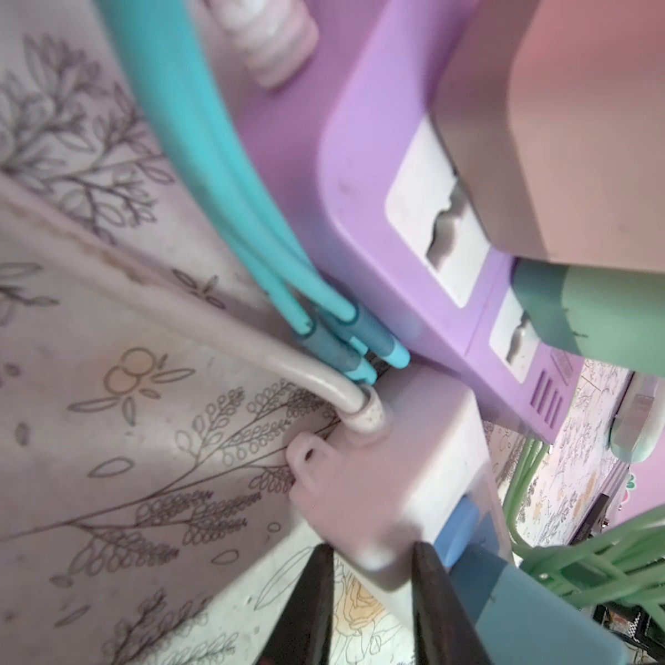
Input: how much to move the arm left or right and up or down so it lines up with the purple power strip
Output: Left: 0.5 centimeters / up: 9.0 centimeters
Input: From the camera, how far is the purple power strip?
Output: 5.0 centimeters
